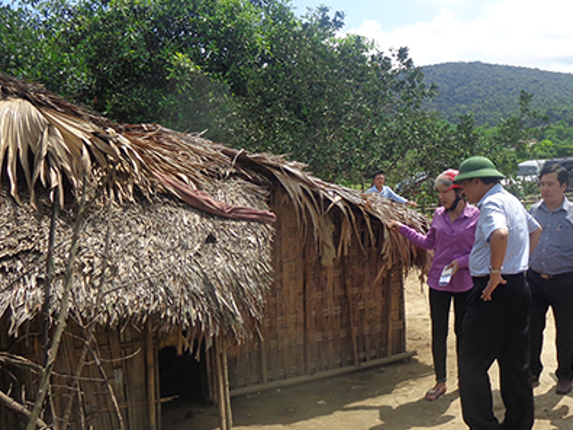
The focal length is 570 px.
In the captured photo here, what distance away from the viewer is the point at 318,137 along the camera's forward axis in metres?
10.2

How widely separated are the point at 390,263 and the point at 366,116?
4.78 meters

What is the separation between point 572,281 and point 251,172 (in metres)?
3.29

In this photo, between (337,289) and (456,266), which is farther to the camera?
(337,289)

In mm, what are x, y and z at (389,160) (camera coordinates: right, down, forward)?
(1990, -1052, 10752)

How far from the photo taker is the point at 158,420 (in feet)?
16.1

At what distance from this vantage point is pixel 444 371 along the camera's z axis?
5.46m

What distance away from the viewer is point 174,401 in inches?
239

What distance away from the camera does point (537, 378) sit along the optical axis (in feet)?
17.8

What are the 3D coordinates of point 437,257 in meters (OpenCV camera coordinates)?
(1.44, 0.41, 5.29)

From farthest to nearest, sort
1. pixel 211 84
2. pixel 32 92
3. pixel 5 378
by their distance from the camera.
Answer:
pixel 211 84, pixel 32 92, pixel 5 378

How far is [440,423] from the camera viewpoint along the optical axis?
4.88 m

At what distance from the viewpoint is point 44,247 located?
412 cm

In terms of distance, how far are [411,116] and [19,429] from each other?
28.4 feet

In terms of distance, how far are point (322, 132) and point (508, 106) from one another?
43884 millimetres

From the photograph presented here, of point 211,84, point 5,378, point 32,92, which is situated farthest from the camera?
point 211,84

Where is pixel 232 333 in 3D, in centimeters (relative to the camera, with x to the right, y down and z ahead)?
(-40, 90, 451)

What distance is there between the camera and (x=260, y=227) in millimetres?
5046

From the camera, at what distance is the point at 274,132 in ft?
33.0

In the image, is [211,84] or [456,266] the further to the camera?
[211,84]

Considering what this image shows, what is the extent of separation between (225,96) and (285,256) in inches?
178

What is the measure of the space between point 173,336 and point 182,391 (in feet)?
6.53
